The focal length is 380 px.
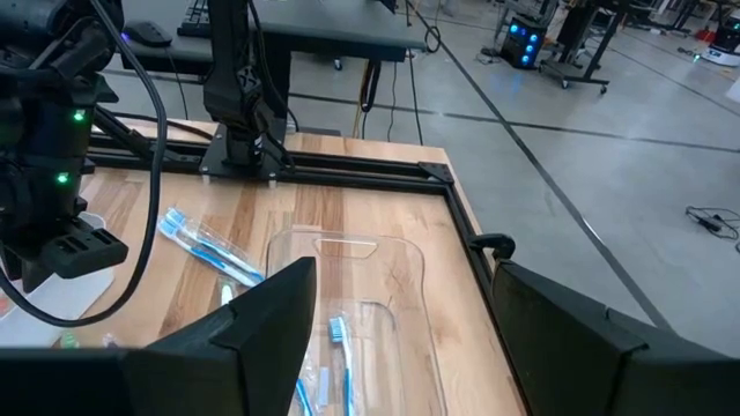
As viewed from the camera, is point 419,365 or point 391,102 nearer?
point 419,365

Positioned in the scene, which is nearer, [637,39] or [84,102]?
[84,102]

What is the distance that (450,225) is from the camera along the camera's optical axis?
63.6 cm

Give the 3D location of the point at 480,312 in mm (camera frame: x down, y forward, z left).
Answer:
(138, 504, -149)

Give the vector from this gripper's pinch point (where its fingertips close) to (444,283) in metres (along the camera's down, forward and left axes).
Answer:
(0.087, 0.425, -0.096)

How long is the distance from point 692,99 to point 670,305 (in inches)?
169.96

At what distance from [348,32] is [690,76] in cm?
632.0

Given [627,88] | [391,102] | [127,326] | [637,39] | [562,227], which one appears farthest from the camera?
[637,39]

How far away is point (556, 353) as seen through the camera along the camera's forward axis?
7.5 centimetres

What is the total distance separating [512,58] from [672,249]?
123.26 inches

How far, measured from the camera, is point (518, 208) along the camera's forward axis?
7.311 feet

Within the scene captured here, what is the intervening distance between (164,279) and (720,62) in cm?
728.6

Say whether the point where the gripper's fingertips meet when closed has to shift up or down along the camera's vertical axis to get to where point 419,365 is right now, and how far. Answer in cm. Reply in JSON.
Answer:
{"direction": "down", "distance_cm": 16.0}

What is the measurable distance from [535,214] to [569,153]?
105.1 cm

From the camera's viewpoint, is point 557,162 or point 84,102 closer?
point 84,102

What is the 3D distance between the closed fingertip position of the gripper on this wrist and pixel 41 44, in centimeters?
33.7

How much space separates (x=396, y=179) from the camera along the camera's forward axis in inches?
27.13

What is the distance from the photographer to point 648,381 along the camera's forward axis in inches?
2.13

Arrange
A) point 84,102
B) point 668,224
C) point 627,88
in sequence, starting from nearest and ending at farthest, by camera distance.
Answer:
point 84,102 < point 668,224 < point 627,88

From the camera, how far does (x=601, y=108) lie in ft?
12.82

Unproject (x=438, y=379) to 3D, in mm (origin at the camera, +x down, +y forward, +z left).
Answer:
(191, 420, -77)

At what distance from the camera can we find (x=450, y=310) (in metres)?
0.50

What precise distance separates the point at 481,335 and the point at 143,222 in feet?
1.58

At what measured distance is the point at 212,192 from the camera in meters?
0.60

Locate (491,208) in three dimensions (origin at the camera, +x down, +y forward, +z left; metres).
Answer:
(-0.007, 2.183, -0.710)

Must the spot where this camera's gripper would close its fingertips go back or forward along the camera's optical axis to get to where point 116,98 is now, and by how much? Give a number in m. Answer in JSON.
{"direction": "forward", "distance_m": 0.239}

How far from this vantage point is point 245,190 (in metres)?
0.62
